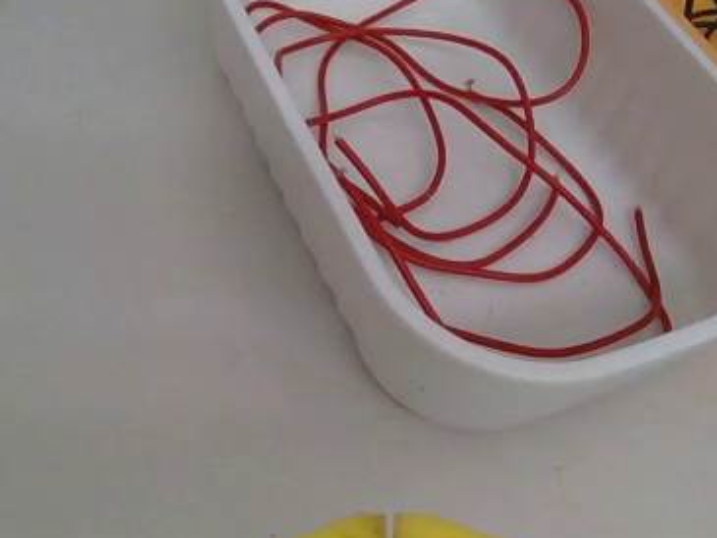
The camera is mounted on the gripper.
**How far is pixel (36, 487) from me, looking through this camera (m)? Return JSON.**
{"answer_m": 0.22}

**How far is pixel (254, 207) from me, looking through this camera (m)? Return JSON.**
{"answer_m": 0.29}

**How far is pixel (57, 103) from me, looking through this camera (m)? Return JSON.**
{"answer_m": 0.31}

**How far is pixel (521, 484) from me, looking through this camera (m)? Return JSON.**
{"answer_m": 0.24}

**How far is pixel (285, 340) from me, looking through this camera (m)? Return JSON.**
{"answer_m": 0.26}

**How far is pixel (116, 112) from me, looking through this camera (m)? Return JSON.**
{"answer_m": 0.31}

